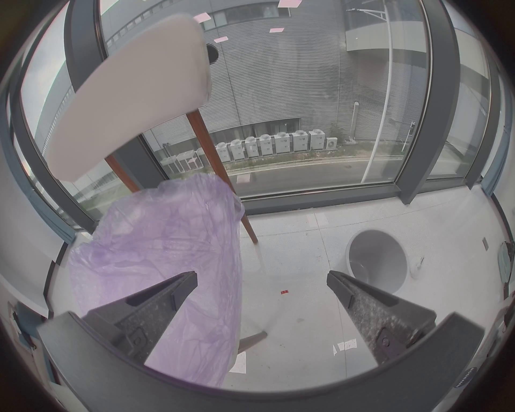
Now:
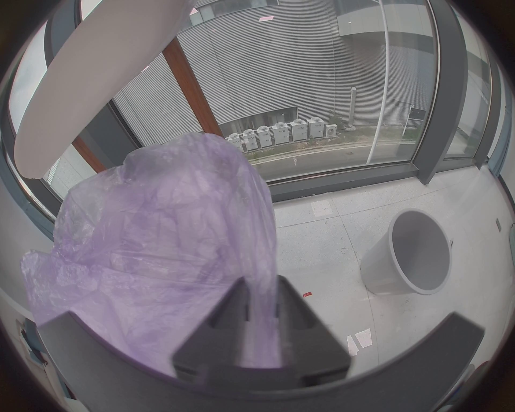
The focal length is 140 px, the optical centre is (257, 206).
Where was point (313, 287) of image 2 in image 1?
[290, 286]
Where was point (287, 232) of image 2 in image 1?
[273, 239]
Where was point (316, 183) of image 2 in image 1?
[303, 199]
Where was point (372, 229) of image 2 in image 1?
[347, 242]
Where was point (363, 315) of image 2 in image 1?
[330, 314]
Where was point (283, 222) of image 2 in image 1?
[271, 231]
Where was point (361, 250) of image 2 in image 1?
[334, 260]
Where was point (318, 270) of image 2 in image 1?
[296, 272]
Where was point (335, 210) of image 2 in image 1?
[317, 224]
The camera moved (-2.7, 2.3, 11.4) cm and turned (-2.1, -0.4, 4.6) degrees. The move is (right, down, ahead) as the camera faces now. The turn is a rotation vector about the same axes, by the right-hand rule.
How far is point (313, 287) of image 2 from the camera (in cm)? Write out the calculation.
In image 1: (290, 286)
Lens distortion: too large to triangulate
Estimated depth: about 41.8 cm
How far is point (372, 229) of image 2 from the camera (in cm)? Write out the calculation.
In image 1: (347, 242)
Lens distortion: too large to triangulate
Estimated depth: about 47.6 cm
